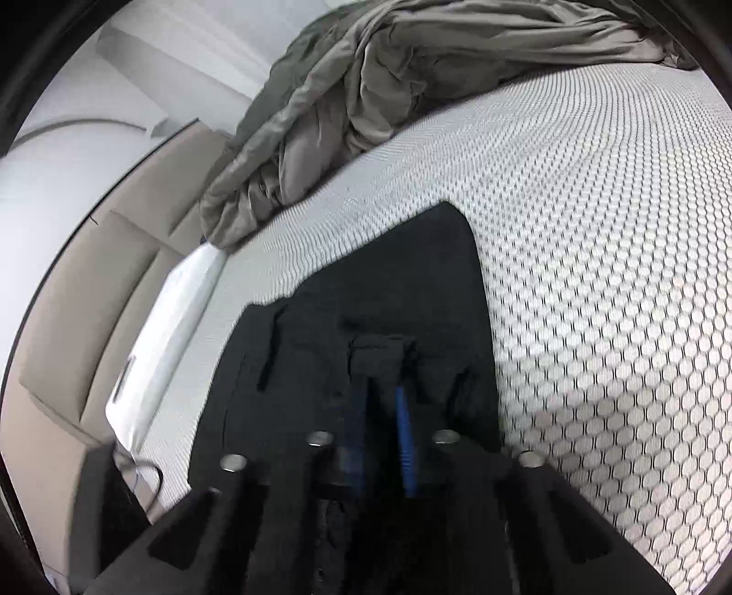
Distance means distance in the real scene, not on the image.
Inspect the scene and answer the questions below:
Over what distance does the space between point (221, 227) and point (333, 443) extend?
0.863m

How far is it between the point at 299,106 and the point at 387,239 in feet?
1.371

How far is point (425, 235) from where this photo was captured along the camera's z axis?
0.263m

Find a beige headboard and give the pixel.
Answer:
(92,283)

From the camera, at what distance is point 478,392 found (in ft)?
0.498

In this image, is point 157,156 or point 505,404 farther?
point 157,156

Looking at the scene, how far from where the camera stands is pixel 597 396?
11.8cm

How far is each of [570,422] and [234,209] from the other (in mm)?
855

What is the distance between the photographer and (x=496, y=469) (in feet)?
0.205

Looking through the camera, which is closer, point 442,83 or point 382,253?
point 382,253

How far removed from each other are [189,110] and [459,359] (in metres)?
2.291

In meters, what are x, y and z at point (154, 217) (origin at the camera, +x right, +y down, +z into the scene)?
(-1.121, -0.486, 1.067)

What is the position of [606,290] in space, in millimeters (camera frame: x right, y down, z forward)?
(157, -14, 140)

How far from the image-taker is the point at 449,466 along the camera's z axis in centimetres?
6.6

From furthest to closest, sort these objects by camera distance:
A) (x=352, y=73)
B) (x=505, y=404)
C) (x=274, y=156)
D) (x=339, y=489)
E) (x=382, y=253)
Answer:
(x=274, y=156) → (x=352, y=73) → (x=382, y=253) → (x=505, y=404) → (x=339, y=489)

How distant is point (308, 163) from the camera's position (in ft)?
1.917

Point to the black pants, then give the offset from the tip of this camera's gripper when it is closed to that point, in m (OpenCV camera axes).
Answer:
[412, 283], offset (0.033, -0.060, 0.105)

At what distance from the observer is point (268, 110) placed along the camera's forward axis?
1.571 ft

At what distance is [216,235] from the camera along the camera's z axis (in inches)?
30.45
